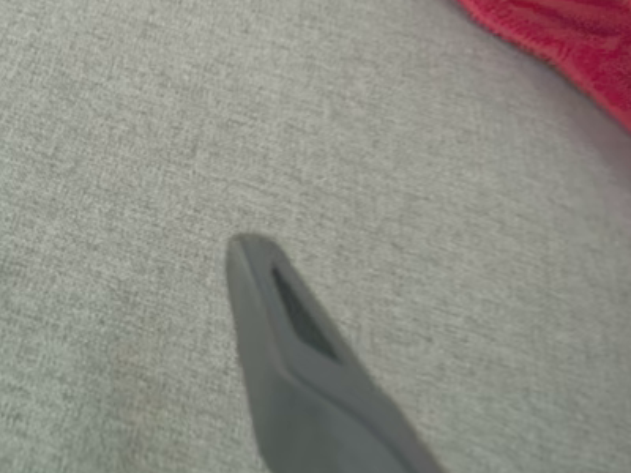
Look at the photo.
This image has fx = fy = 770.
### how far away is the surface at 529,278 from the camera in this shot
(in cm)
Estimated at 21.8 centimeters.

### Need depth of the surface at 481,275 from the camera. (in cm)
Roughly 21.2 centimeters.

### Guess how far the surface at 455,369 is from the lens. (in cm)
The surface at 455,369 sits about 19.2 centimeters away.

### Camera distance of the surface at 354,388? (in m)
Close to 0.085 meters.

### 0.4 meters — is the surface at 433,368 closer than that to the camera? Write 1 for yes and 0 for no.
1

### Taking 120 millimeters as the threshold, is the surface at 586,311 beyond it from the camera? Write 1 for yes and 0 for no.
1

